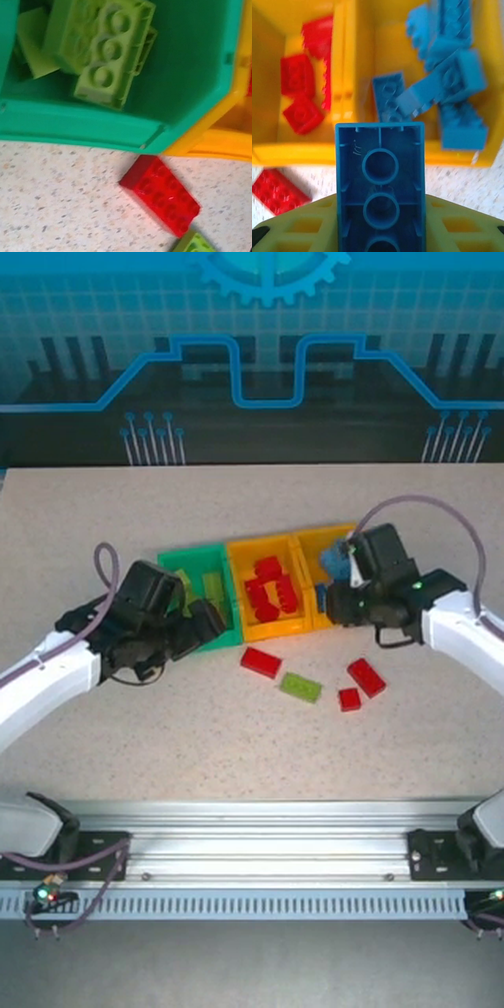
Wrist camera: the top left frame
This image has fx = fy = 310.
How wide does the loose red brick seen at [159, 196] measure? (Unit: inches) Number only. 1.3
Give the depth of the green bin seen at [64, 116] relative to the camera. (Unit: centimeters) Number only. 15.6
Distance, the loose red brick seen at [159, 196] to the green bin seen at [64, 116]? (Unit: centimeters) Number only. 10.4
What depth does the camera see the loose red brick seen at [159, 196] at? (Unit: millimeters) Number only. 222
